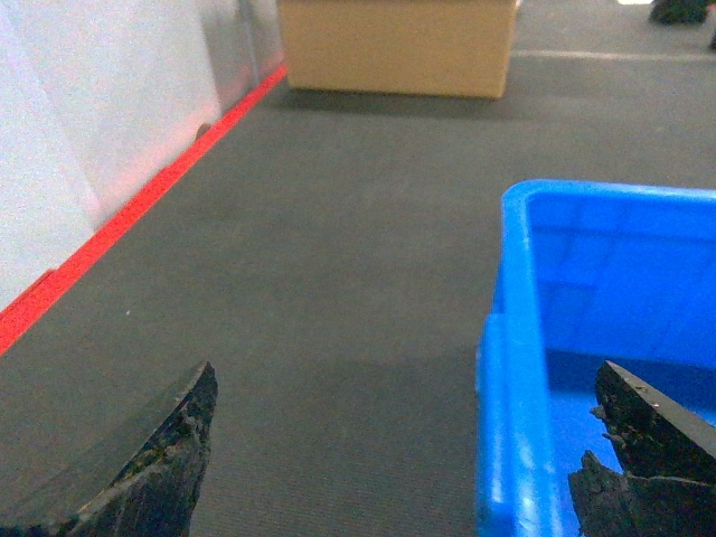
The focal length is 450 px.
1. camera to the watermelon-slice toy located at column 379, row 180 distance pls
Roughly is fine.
I can't see the watermelon-slice toy here.
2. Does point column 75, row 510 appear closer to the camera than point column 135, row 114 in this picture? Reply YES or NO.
YES
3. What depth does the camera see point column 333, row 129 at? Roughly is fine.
approximately 0.84 metres
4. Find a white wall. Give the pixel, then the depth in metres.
column 67, row 134, 0.57 metres
